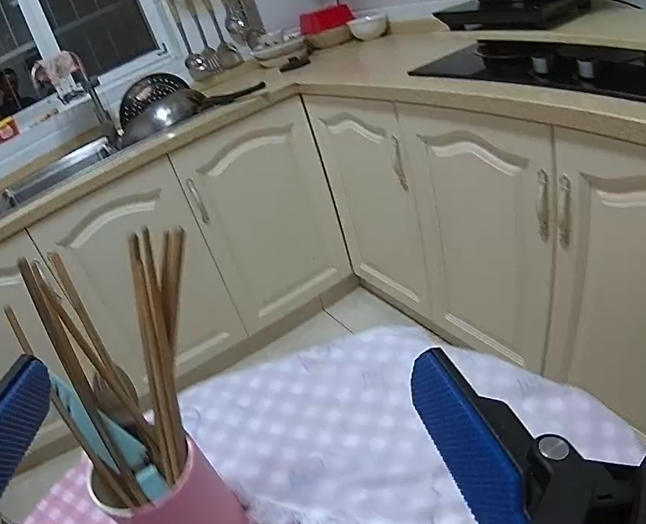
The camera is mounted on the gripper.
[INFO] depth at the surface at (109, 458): 27.0 cm
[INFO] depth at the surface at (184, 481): 24.5 cm
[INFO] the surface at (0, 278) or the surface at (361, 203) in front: the surface at (0, 278)
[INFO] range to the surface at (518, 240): 86.2 cm
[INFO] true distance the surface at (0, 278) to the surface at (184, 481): 105.8 cm
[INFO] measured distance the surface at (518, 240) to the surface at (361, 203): 56.1 cm
